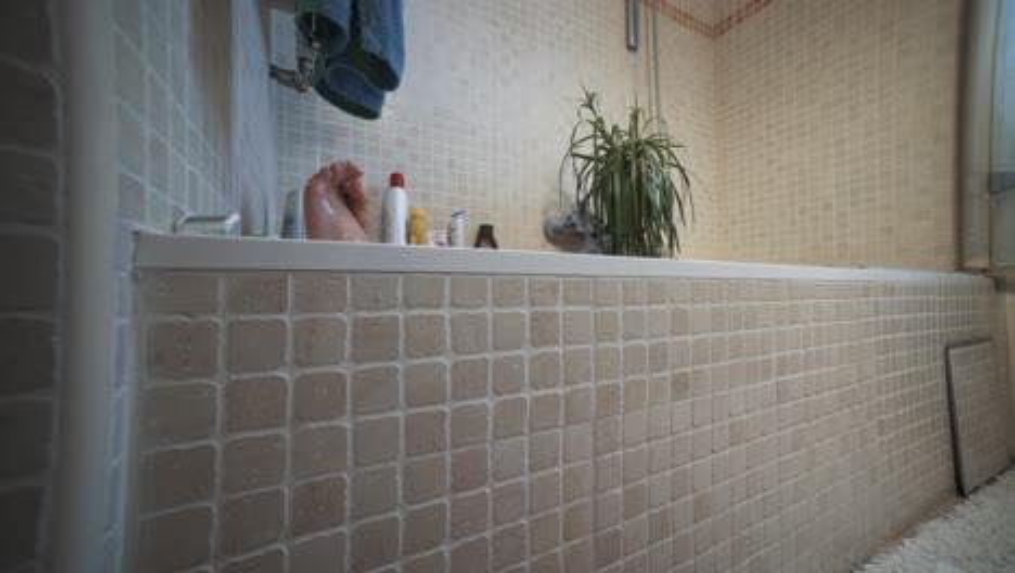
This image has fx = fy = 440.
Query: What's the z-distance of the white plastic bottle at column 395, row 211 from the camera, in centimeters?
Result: The depth is 121.2 cm.
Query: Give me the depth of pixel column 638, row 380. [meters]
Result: 0.669 m.
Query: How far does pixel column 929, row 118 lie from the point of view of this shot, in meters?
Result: About 1.467 m from the camera.
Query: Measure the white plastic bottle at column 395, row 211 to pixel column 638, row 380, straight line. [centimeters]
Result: Approximately 81.6 cm.
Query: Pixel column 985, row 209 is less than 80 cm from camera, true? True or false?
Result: false
